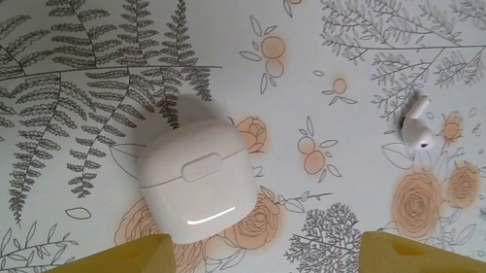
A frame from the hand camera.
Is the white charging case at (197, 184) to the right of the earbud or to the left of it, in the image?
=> left
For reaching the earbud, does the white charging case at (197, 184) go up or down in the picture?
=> up
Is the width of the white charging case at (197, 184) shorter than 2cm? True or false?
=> false
